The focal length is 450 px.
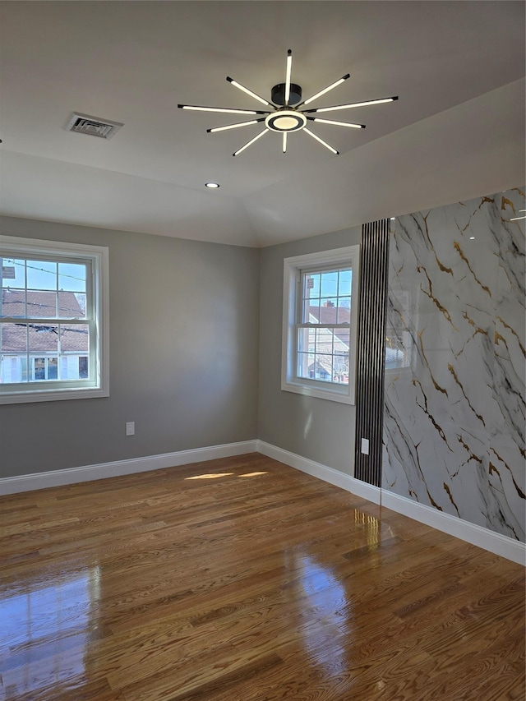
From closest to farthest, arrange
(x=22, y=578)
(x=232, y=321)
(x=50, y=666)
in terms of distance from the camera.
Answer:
(x=50, y=666) < (x=22, y=578) < (x=232, y=321)

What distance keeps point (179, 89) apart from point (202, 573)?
8.55 ft

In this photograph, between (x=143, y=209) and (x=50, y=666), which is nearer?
(x=50, y=666)

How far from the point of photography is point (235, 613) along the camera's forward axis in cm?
225

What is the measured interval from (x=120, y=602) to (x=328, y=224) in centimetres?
322

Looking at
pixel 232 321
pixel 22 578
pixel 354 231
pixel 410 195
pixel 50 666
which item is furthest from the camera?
pixel 232 321

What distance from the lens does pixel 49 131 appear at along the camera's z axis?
2688mm

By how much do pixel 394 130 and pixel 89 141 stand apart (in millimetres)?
1874

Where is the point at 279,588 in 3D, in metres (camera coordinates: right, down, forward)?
(0.09, 1.31, 2.46)

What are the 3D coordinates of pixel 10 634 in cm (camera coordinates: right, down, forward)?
(-116, 130, 206)

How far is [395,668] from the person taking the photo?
1894 mm

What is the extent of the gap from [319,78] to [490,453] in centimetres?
241

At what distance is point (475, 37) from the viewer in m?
1.75

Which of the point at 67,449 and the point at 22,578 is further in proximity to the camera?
the point at 67,449

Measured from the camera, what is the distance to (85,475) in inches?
160

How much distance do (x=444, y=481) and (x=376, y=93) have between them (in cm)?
251

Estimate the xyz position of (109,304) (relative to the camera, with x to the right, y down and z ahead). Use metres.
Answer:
(-1.41, -0.42, 4.12)

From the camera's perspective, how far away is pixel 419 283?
3.33 m

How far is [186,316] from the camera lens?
4.57 metres

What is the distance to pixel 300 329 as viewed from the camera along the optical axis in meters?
4.65

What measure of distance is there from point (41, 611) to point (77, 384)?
86.8 inches

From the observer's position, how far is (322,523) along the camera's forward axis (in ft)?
10.8

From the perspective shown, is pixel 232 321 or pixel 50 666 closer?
pixel 50 666
